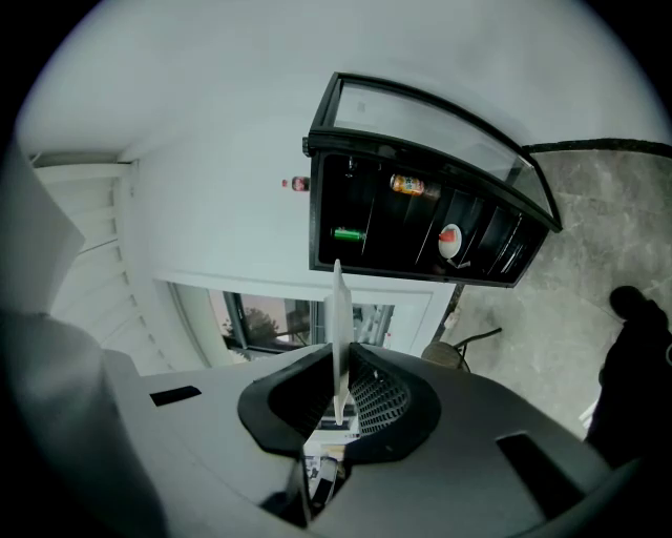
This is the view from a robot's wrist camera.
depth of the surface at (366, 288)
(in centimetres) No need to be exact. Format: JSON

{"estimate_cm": 95}

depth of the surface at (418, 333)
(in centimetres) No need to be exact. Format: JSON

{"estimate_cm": 109}

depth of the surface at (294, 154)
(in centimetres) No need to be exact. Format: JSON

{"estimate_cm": 61}

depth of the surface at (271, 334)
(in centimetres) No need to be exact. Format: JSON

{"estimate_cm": 148}

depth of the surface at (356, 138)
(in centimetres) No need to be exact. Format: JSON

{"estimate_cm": 25}

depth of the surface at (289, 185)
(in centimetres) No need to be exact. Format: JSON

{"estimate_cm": 58}

